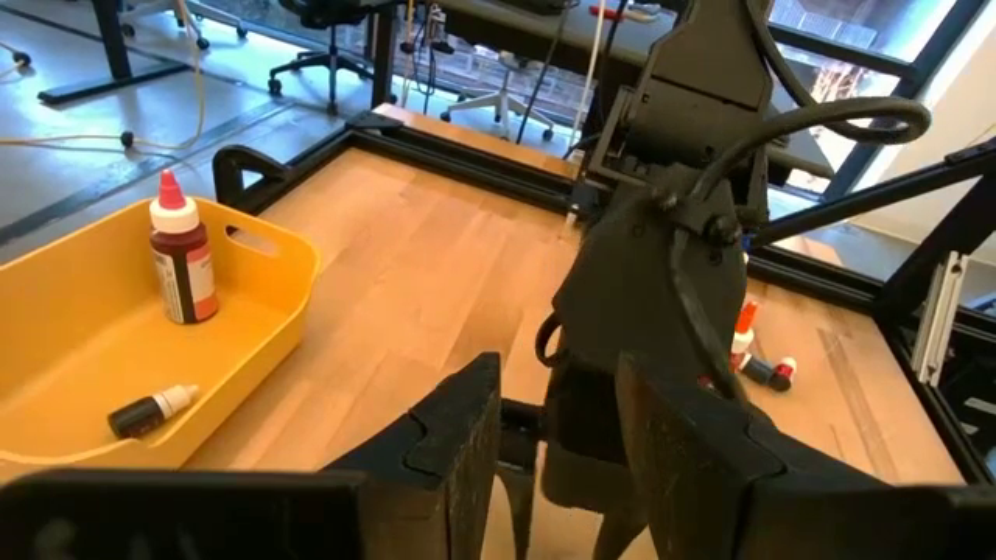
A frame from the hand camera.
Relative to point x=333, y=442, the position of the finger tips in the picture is higher.
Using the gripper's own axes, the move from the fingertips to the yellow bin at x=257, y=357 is 0.166 m left, 0.097 m down and 0.186 m forward.
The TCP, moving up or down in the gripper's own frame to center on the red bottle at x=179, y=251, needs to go 0.042 m down.
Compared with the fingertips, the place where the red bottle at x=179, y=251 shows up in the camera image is higher.
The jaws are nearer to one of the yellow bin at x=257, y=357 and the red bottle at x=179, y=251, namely the yellow bin.
